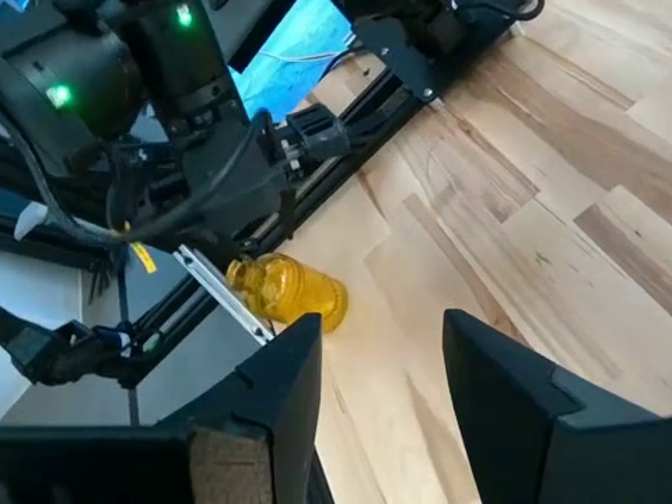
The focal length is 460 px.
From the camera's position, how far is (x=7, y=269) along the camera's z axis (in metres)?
2.76

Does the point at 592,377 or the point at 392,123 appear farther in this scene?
the point at 392,123

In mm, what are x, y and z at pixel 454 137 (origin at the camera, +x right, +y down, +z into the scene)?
(123, -119, 471)

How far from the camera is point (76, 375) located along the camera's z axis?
0.61 m

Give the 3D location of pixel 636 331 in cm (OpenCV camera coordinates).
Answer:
(21.1, 5.6, 31.4)

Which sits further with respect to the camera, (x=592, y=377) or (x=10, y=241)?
(x=10, y=241)

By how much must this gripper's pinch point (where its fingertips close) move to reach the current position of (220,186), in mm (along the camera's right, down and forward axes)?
(-81, -58, 165)

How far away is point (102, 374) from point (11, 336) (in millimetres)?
130

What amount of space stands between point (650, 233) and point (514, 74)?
8.27 inches

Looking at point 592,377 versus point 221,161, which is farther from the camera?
point 592,377

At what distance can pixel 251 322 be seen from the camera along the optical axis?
1.778 feet

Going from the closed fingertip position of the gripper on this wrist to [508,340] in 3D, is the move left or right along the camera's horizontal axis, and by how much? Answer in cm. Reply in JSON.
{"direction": "right", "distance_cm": 2.2}

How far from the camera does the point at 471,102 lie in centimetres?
47.2

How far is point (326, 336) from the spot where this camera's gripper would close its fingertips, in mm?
387

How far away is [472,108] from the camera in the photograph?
1.536 feet

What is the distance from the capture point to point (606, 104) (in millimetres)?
381

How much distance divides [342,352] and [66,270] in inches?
126.71

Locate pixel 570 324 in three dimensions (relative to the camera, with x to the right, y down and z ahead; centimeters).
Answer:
(17.8, 5.5, 34.2)

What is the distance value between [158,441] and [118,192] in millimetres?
324

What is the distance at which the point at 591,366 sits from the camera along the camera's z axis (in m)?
0.32

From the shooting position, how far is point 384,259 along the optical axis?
0.47 metres

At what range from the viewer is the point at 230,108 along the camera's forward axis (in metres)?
0.29

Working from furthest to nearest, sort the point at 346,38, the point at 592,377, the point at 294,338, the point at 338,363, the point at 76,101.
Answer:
the point at 346,38 > the point at 338,363 > the point at 592,377 > the point at 76,101 > the point at 294,338

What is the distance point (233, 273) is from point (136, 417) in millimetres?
2102

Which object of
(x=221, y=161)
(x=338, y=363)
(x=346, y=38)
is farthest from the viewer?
(x=346, y=38)

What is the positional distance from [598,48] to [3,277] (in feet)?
10.66

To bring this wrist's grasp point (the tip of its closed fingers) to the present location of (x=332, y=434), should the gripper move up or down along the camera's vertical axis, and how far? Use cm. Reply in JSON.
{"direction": "down", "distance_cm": 15.9}
